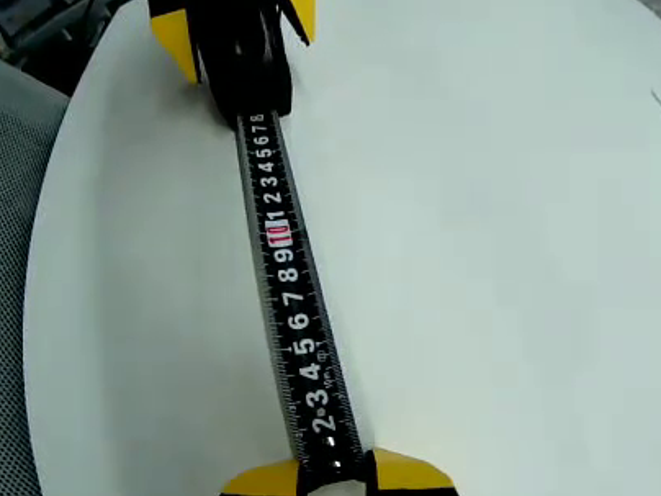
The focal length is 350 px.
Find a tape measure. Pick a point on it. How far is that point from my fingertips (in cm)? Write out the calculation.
Where the fingertips would meet: pixel (351, 453), depth: about 12.5 cm
Tape measure: pixel (308, 372), depth: about 12.5 cm
Ahead = object depth - fingertip depth = 12.5 - 12.5 = 0.0 cm
Right of the fingertips: about -1.6 cm
Down from the fingertips: about -3.3 cm
Total distance = sqrt(ahead^2 + right^2 + down^2) = sqrt(0.0^2 + (-1.6)^2 + (-3.3)^2) = 3.7 cm
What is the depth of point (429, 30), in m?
0.21
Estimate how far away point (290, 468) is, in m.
0.09
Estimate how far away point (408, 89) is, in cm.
18.6
